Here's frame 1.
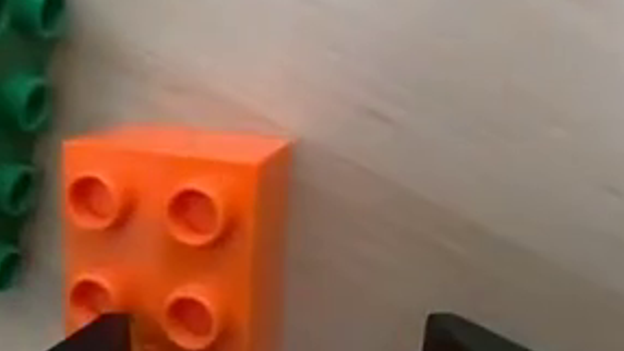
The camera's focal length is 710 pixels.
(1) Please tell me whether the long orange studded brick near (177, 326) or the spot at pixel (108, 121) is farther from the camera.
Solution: The spot at pixel (108, 121) sits farther back.
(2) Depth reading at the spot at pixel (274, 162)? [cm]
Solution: Looks like 10.5 centimeters.
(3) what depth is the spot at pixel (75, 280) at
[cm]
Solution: Looks like 10.1 centimeters.
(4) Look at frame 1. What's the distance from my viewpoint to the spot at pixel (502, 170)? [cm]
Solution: Roughly 11.0 centimeters from the viewpoint.
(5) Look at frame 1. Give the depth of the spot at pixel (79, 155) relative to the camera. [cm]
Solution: Roughly 9.9 centimeters from the viewpoint.
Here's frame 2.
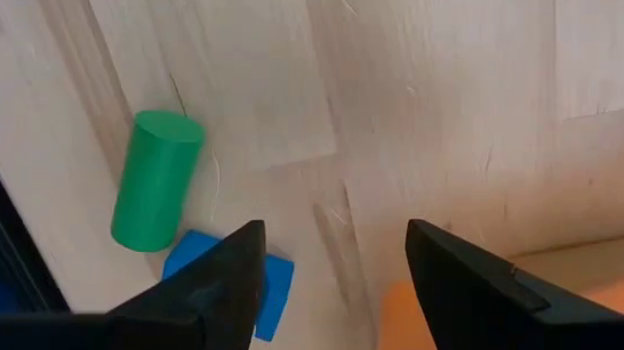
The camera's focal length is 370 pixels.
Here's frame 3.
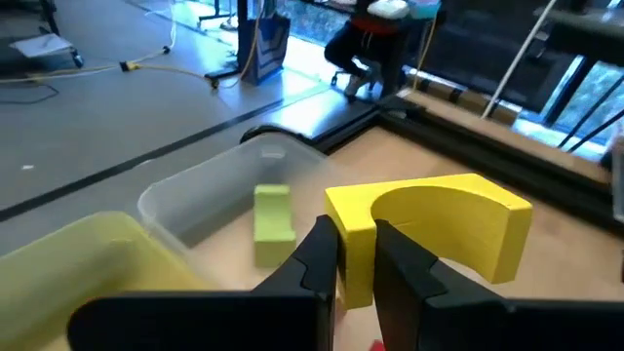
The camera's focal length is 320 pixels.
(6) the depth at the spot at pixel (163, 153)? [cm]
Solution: The spot at pixel (163, 153) sits about 176.6 centimeters away.
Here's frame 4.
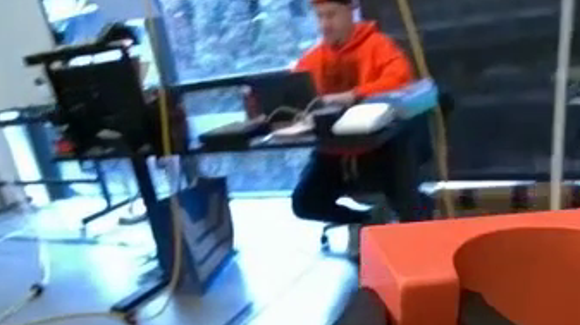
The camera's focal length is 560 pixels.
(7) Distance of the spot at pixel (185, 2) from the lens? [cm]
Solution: I'd estimate 383.9 centimeters.
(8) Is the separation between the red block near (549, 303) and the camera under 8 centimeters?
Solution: no
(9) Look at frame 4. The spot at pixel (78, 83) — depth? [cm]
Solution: 232.3 centimeters.
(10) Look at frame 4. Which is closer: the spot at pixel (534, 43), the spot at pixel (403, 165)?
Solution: I'd say the spot at pixel (403, 165).
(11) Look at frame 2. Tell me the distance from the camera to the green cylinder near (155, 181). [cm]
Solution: It's about 15.6 centimeters away.
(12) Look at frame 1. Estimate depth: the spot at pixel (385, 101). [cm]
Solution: Depth: 11.2 centimeters.
